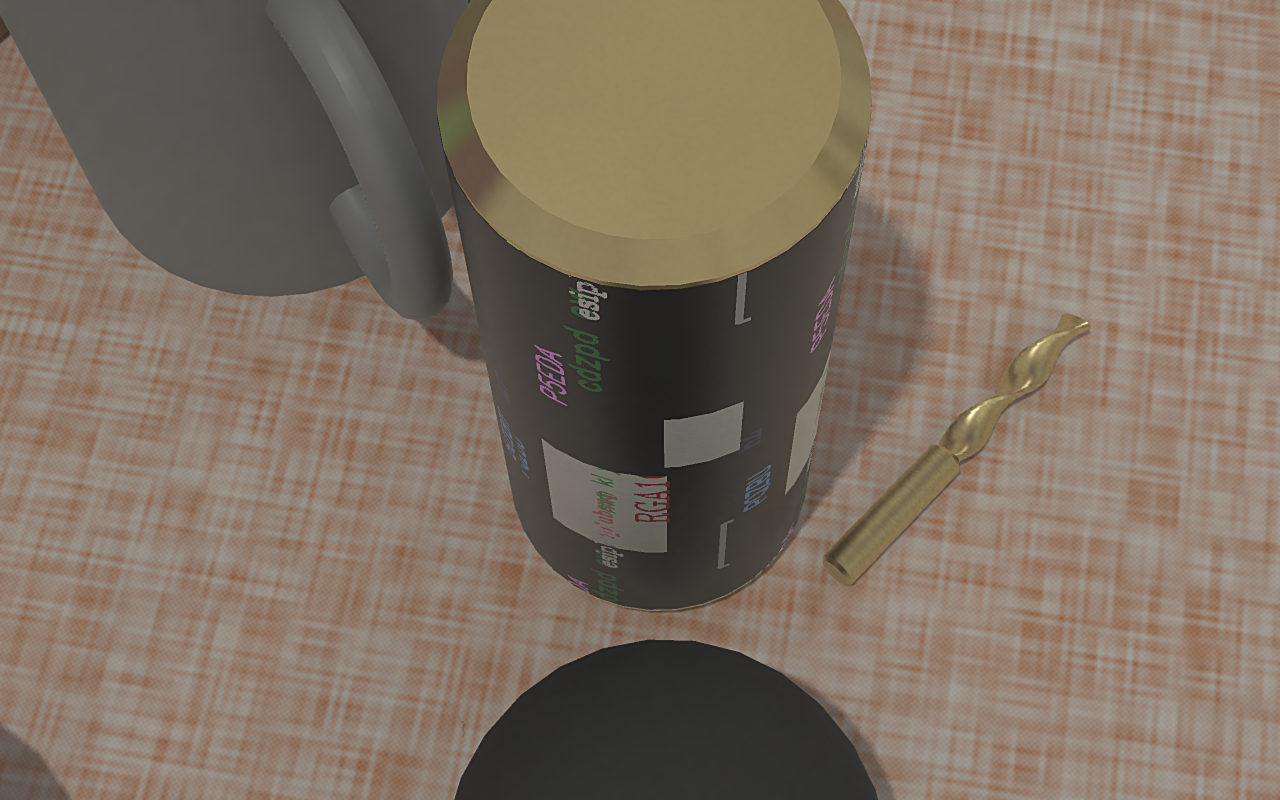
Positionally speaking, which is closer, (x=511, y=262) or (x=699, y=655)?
(x=511, y=262)

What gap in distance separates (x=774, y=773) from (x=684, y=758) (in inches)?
0.51

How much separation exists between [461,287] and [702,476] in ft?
0.336

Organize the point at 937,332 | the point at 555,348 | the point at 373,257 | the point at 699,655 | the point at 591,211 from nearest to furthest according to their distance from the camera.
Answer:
the point at 591,211 < the point at 555,348 < the point at 699,655 < the point at 373,257 < the point at 937,332

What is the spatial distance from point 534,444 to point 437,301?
0.038 m

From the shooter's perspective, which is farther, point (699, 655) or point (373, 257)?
point (373, 257)

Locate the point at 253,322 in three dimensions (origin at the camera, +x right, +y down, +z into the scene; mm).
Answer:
(-72, -15, 379)

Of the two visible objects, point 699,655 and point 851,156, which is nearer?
point 851,156

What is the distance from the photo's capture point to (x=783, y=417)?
0.951 ft

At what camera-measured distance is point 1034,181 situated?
0.388 metres

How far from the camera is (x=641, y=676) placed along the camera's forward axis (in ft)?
0.953

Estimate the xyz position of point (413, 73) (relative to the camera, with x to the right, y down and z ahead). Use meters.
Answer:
(-0.038, -0.055, 0.341)

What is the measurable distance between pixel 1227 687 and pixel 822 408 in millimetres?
86

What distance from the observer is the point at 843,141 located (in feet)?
0.787

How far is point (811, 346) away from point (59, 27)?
0.125 m

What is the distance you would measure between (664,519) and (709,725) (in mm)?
38

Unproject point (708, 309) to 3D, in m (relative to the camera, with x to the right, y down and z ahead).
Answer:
(0.008, -0.011, 0.243)

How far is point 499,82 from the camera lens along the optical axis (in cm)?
24.2

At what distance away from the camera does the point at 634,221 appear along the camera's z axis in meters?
0.234

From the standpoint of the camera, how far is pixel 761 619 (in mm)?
354

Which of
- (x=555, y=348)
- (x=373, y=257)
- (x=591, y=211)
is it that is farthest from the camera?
(x=373, y=257)

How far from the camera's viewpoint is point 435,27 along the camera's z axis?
341mm

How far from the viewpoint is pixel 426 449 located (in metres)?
0.368
